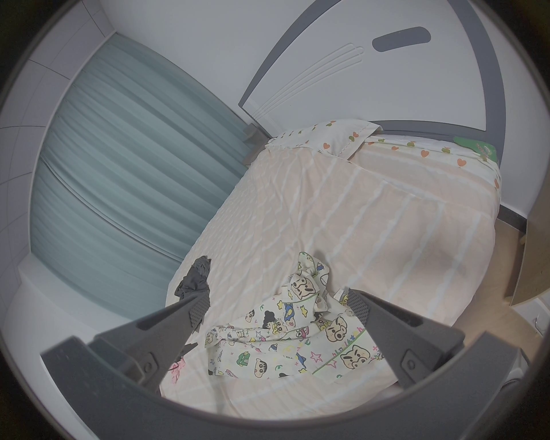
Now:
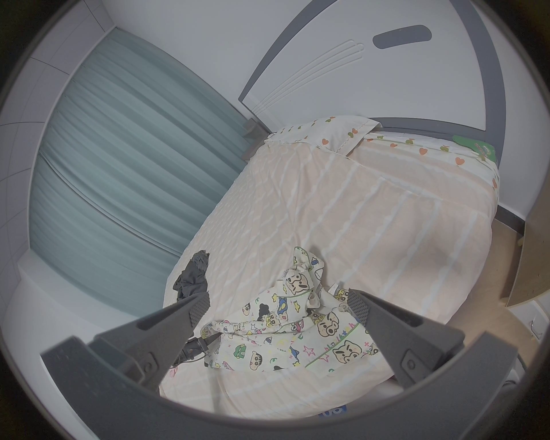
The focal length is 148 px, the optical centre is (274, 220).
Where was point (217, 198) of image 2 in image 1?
[218, 203]
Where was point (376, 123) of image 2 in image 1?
[377, 126]
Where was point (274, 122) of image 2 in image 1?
[274, 127]
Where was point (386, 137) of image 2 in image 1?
[387, 140]
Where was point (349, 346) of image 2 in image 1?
[357, 351]
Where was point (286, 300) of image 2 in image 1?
[293, 306]
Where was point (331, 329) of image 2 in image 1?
[339, 334]
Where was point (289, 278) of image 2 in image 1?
[294, 283]
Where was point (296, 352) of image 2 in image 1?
[303, 359]
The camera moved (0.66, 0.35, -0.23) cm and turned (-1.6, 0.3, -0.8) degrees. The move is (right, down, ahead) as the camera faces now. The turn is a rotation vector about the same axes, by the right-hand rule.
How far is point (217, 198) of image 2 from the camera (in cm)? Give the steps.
In image 1: (218, 203)
Lens distortion: small
Without the rotation = (218, 203) rotated by (1.6, -0.3, 0.8) degrees = (217, 198)
Disparity in x = 217 - 217 = 0 px, too small to triangulate
Depth by eye ≈ 160.9 cm
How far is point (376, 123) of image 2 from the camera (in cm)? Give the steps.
In image 1: (377, 126)
Lens distortion: too large to triangulate
Depth by eye ≈ 40.4 cm
